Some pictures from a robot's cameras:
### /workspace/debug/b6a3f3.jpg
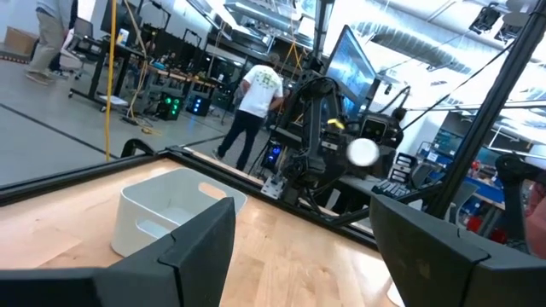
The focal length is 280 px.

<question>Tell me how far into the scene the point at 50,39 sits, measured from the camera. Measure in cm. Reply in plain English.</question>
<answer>374 cm or so.</answer>
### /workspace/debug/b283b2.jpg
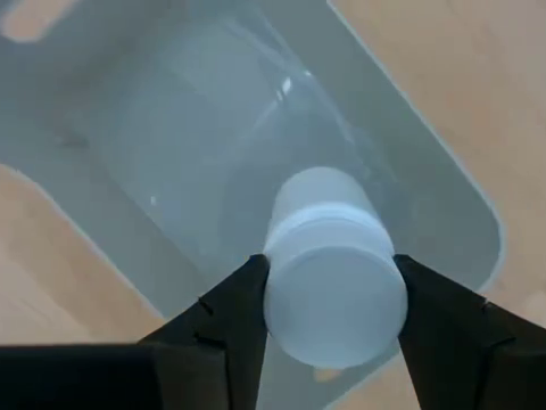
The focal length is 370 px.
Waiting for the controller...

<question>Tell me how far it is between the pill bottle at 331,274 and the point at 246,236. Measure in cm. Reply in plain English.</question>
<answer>Close to 14 cm.</answer>
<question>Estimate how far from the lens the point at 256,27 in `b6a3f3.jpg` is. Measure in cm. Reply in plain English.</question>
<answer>It's roughly 528 cm from the lens.</answer>
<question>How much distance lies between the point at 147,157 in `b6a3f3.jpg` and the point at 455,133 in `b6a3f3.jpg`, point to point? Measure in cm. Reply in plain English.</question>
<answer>The distance is about 487 cm.</answer>
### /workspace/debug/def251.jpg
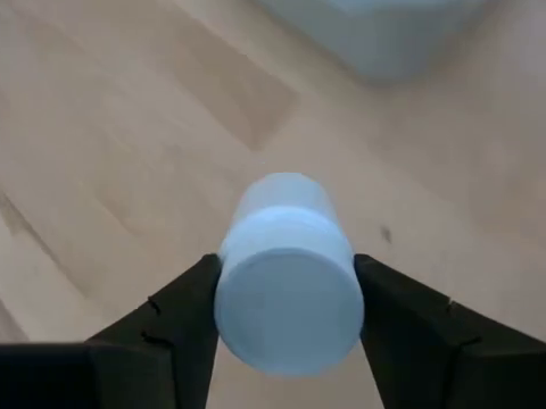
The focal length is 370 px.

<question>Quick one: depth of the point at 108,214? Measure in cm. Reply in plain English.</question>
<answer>Its depth is about 24 cm.</answer>
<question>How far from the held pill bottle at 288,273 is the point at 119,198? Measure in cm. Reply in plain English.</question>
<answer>Just about 20 cm.</answer>
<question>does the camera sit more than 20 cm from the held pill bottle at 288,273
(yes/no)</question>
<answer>no</answer>
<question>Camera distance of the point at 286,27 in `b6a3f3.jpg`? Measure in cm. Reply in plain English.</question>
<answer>Around 516 cm.</answer>
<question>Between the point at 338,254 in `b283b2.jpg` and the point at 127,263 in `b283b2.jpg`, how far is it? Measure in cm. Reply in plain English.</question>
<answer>Best guess: 18 cm.</answer>
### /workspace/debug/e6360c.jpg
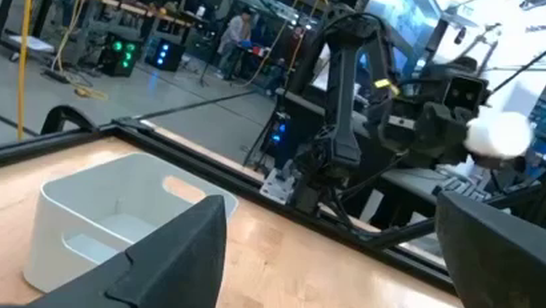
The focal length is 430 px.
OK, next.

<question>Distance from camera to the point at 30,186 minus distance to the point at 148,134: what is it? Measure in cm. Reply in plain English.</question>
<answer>I'd say -31 cm.</answer>
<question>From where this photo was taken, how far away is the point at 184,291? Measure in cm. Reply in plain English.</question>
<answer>It's 8 cm away.</answer>
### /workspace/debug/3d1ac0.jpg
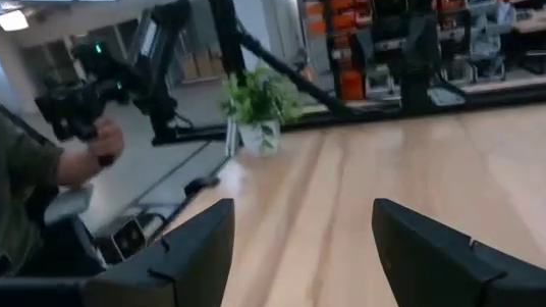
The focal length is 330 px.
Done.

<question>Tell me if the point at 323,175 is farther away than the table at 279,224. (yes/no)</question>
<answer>yes</answer>
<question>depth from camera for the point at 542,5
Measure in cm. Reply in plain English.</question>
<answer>Looks like 213 cm.</answer>
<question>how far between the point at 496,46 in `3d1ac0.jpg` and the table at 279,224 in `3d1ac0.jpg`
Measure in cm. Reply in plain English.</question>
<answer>I'd say 199 cm.</answer>
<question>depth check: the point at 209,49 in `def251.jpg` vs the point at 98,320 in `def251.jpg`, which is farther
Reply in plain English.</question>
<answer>The point at 209,49 in `def251.jpg` is deeper.</answer>
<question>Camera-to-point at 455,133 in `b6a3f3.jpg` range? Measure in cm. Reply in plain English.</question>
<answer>Looks like 435 cm.</answer>
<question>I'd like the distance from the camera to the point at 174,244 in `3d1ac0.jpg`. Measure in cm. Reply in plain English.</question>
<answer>7 cm from the camera.</answer>
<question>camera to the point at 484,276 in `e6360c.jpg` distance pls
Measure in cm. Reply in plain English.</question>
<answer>Maybe 8 cm.</answer>
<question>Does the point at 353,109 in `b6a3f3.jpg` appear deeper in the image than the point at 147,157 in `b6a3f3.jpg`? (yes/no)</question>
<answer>yes</answer>
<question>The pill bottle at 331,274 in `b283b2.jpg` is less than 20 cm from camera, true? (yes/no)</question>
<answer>yes</answer>
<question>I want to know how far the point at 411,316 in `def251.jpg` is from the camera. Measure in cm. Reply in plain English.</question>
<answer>I'd estimate 7 cm.</answer>
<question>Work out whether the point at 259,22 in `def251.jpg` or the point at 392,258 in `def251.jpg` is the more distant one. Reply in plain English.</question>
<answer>Probably the point at 259,22 in `def251.jpg`.</answer>
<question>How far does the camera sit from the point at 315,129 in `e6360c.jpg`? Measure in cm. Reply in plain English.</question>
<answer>142 cm.</answer>
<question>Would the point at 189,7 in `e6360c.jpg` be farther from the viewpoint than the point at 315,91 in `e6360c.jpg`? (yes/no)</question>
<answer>yes</answer>
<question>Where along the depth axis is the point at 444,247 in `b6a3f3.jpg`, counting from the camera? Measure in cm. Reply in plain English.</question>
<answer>Around 6 cm.</answer>
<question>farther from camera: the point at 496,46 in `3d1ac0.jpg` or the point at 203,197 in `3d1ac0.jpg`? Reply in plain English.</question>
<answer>It's the point at 496,46 in `3d1ac0.jpg`.</answer>
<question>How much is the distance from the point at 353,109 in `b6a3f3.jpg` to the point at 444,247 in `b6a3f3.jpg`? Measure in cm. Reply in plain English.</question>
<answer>Close to 177 cm.</answer>
